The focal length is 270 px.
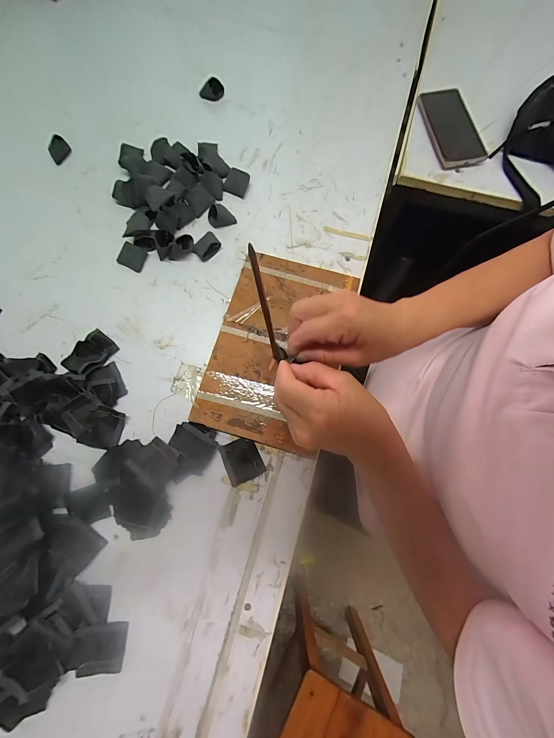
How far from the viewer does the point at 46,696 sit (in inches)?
11.86

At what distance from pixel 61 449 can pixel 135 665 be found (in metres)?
0.273

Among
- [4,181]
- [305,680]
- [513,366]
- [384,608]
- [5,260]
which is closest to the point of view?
[513,366]

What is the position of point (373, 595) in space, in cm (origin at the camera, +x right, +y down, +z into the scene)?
(35.8, 84.5, 100.2)

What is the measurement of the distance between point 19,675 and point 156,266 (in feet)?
1.700

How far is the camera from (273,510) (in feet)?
1.135

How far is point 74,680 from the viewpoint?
302 mm

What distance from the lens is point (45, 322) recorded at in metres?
0.412

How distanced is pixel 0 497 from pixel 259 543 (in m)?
0.305

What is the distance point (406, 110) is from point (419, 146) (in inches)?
5.08

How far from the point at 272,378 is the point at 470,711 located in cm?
32.0

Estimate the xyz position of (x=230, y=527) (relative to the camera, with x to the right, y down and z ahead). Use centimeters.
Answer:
(-6.0, 20.1, 34.3)

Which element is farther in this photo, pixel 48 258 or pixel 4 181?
pixel 4 181

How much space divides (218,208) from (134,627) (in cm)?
57.9

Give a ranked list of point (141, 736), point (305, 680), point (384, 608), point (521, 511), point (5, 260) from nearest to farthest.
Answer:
point (521, 511), point (141, 736), point (5, 260), point (305, 680), point (384, 608)

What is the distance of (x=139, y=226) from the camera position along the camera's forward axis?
1.426ft

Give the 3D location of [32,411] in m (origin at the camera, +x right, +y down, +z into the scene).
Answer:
(-0.336, 0.059, 0.369)

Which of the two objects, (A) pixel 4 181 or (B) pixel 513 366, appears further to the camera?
(A) pixel 4 181

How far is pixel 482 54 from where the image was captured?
81.0 cm

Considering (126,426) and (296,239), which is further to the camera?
(296,239)

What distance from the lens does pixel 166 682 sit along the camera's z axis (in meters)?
0.307

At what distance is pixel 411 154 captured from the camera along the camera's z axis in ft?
1.531

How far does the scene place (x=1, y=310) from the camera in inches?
16.48
